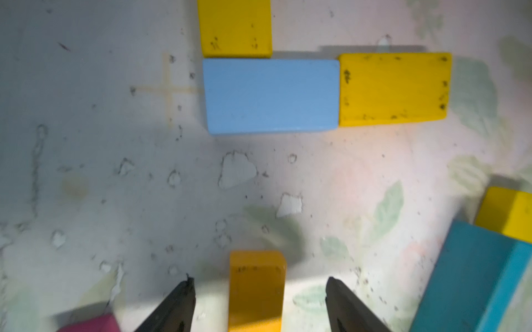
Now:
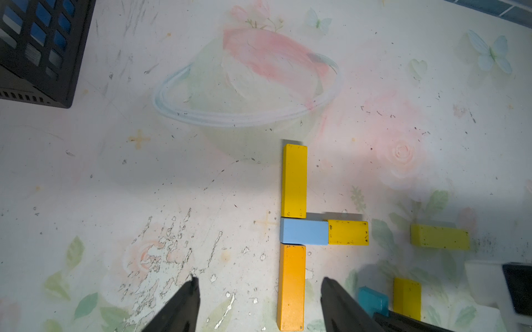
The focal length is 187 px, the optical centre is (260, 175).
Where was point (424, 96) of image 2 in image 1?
out of view
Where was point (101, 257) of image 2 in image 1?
out of view
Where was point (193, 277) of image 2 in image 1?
[4, 243]
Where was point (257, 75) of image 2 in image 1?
out of view
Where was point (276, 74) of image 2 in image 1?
out of view
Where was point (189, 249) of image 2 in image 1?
out of view
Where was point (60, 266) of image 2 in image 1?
out of view
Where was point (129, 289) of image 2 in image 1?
out of view
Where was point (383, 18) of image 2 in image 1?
out of view
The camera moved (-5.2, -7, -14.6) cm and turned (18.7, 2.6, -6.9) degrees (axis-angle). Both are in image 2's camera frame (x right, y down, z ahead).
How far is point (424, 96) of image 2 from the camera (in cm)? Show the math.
In image 1: out of view, so can't triangulate
Estimated depth ~ 31.9 cm
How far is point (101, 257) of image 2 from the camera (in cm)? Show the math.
In image 1: out of view, so can't triangulate
Estimated depth ~ 20.4 cm
